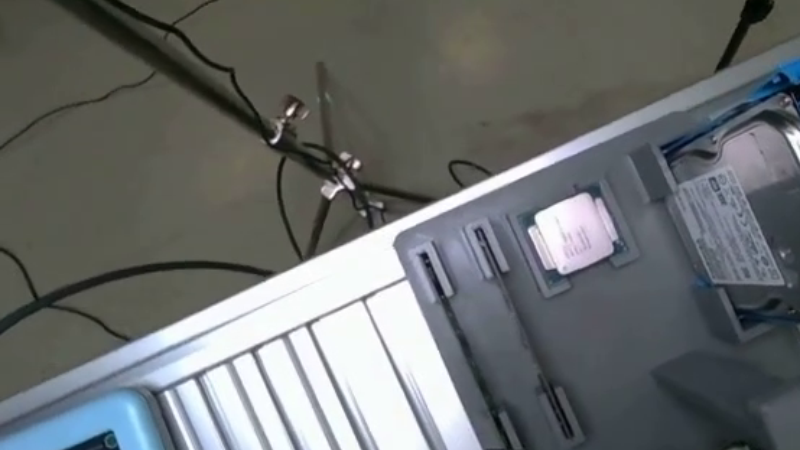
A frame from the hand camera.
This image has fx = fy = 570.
Dragging a cursor across the photo from the right edge to the left edge, which would it pass first, the processor chip at (572, 232) or the hard drive at (771, 238)?
Answer: The hard drive.
With the camera turned upside down around its lens axis, which side of the hard drive at (771, 238) would the processor chip at (572, 232) be on, left or right?
Answer: Right.
